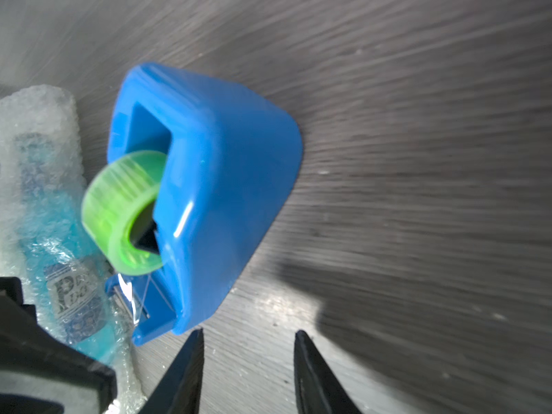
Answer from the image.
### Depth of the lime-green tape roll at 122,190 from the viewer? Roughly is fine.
8cm, roughly.

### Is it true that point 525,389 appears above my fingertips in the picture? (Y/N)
N.

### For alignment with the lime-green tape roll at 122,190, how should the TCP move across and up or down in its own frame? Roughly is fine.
Shift 4cm to the left and 6cm up.

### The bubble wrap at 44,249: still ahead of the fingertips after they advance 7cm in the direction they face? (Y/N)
Y

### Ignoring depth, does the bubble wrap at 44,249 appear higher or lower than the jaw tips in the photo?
The bubble wrap at 44,249 is higher in the photo.

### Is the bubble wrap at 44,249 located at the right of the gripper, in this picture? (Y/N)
N

